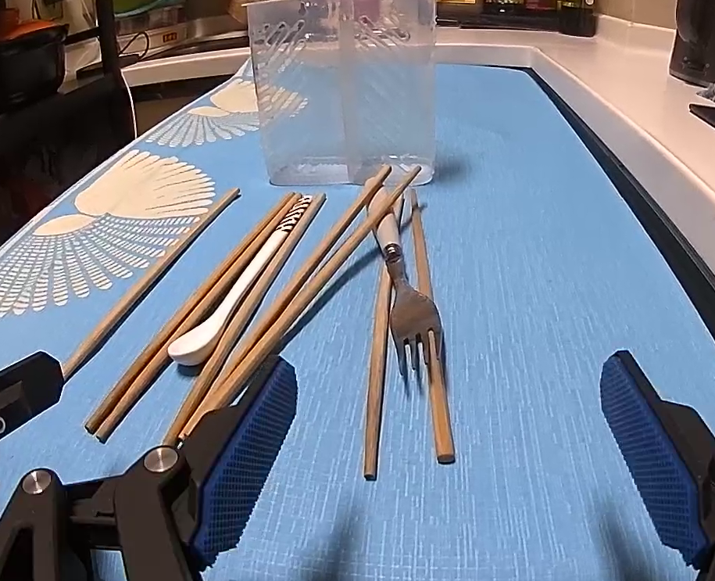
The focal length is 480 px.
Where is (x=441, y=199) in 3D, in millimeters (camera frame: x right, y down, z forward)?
(62, -68, 347)

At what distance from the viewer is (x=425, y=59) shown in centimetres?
32.1

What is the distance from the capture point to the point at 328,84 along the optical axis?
0.343 metres

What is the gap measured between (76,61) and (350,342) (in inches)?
47.98

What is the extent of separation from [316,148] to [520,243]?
0.602 ft

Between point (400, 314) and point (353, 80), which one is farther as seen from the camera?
point (353, 80)

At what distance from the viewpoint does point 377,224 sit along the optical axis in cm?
30.7

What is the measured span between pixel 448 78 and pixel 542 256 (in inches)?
19.01

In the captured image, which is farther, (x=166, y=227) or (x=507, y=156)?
(x=507, y=156)

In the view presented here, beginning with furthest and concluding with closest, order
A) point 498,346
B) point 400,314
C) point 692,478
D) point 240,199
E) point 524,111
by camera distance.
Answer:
point 524,111
point 240,199
point 400,314
point 498,346
point 692,478

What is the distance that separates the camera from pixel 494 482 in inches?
6.27

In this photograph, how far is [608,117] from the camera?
37.2cm

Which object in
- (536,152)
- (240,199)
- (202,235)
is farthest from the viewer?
(536,152)

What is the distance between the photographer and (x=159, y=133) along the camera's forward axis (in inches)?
19.89

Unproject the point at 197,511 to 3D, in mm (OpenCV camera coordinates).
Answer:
(-28, 37, 72)

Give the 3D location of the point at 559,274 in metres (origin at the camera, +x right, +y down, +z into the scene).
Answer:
(0.114, -0.008, 0.257)

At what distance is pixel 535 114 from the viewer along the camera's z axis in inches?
19.99

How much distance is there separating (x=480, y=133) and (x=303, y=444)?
386 millimetres

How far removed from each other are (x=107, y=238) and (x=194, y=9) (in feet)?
4.046

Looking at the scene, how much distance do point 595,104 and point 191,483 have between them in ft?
1.549

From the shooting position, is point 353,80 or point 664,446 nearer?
point 664,446

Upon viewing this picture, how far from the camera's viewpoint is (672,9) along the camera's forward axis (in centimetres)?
67.0

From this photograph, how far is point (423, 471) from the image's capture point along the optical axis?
167mm
